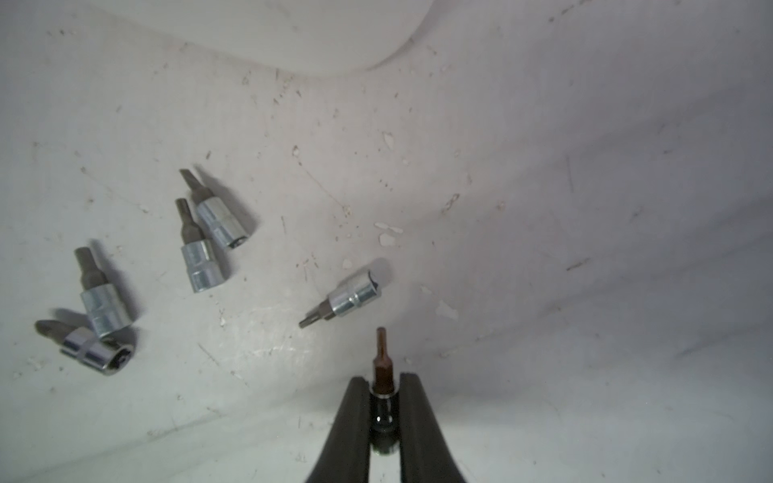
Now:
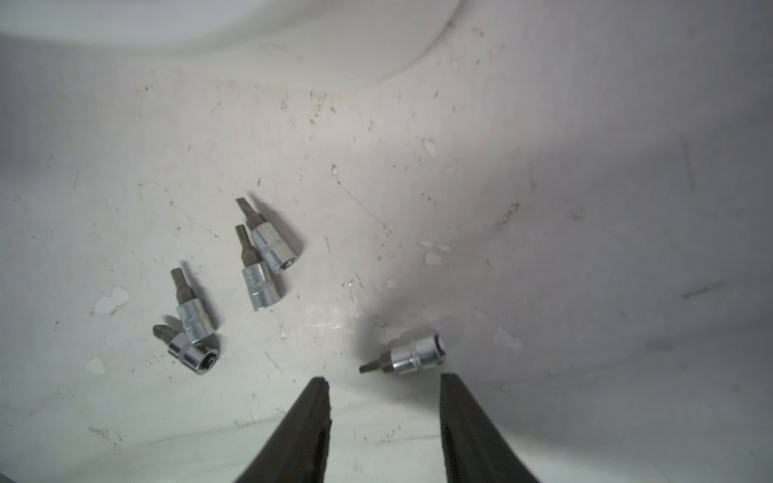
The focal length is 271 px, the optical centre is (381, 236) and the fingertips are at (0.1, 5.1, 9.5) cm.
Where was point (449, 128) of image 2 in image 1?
[405, 125]
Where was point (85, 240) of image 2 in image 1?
out of view
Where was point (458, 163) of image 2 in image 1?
[412, 156]
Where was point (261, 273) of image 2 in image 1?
[205, 251]
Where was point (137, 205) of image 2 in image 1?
[27, 169]
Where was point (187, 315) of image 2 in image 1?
[96, 303]
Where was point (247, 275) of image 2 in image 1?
[187, 253]
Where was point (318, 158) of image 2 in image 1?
[279, 138]
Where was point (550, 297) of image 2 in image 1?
[480, 272]
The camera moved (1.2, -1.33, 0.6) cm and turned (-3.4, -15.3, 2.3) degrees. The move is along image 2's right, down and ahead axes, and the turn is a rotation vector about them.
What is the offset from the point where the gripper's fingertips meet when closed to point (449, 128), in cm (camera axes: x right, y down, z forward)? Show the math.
In image 1: (405, 125)
Lens distortion: small
With the camera's turn undone = (405, 125) rotated by (3.4, 15.3, -2.3) degrees = (478, 96)
Disparity in y = 96 - 128 = -32 px
Pixels from centre = 96 - 236 = -140 px
Depth = (focal length × move down - pixels from centre × move ahead) / disparity = (271 × (-1.33) - (-140) × 0.6) / (-32) = (-360.43 - (-84)) / (-32) = -276.43 / (-32) = 8.6 cm
Right of the camera ≈ 2.1 cm
Down from the camera ≈ -3.2 cm
From the fingertips = (right, down, depth) - fingertips = (2.1, -3.2, 8.6) - (0.1, 5.1, 9.5) = (2.0, -8.3, -0.9) cm
Would the fingertips close on that exact spot? no
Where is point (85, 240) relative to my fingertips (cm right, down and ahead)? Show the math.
In image 1: out of view, so can't triangulate
Estimated depth ≈ 15.2 cm
Right of the camera = (x - centre x) × depth / focal length = (85 - 381) × 15.2 / 271 = -16.6 cm
Down from the camera = (y - centre y) × depth / focal length = (240 - 236) × 15.2 / 271 = 0.2 cm
From the fingertips = (right, down, depth) - fingertips = (-16.6, 0.2, 15.2) - (0.1, 5.1, 9.5) = (-16.7, -4.9, 5.7) cm
Would the fingertips close on that exact spot? no
